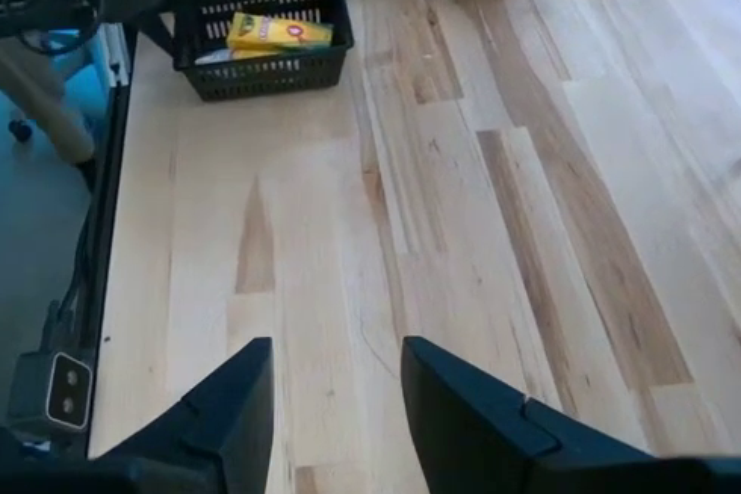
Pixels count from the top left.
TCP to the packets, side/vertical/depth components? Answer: 0.029 m left, 0.103 m up and 0.410 m forward to get there.
